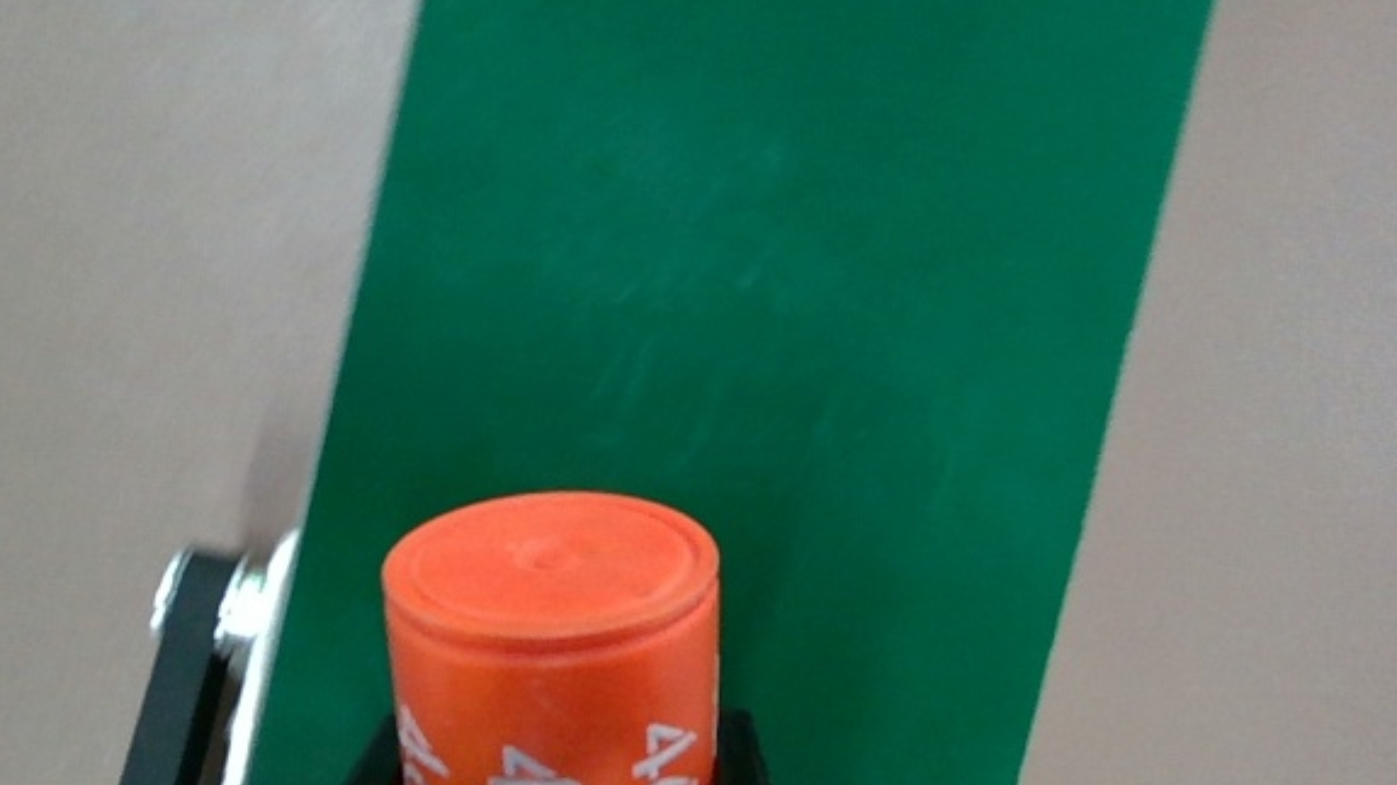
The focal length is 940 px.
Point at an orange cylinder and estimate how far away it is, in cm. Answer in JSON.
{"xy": [552, 616], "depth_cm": 11.1}
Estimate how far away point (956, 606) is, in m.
0.185
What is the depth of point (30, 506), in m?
0.221
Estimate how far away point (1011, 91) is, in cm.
17.9
